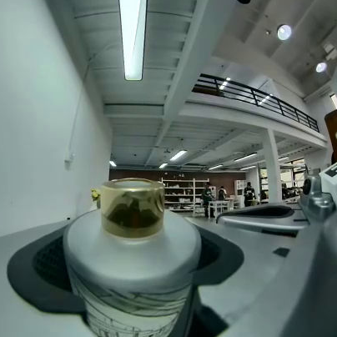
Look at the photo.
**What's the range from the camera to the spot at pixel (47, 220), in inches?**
23.0

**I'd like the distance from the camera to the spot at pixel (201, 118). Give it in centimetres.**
234.7

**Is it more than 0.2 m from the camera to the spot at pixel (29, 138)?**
yes

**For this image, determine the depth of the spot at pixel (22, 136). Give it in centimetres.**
33.9

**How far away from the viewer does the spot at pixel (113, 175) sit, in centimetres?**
504.1

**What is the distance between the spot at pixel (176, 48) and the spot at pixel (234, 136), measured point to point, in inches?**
115.3

